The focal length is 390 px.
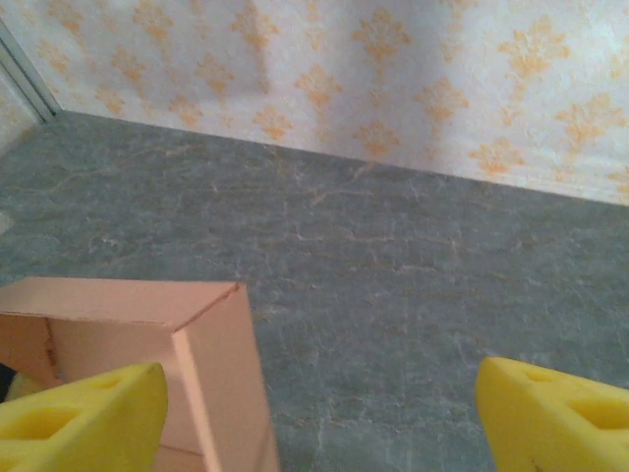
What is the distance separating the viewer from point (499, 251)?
0.40m

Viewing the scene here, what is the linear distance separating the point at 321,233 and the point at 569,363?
26.3cm

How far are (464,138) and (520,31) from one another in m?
0.12

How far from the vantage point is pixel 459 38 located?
36.2 cm

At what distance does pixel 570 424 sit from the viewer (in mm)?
62

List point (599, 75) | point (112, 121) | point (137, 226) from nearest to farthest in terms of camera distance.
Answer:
point (599, 75), point (137, 226), point (112, 121)

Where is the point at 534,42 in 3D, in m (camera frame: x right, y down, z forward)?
(0.194, -0.171, 0.343)

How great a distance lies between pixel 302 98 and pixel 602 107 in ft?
1.04

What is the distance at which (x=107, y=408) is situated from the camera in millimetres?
70

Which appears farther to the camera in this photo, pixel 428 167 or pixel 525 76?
pixel 428 167

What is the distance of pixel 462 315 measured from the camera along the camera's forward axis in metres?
0.36

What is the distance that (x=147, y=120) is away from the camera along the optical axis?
606 millimetres

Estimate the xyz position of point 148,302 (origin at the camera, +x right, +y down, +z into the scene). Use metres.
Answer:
(-0.070, 0.029, 0.158)

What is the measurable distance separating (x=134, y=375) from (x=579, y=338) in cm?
37.6

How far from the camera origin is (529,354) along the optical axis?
331 mm

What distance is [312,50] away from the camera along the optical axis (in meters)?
0.42

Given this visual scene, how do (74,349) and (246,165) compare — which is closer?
(74,349)
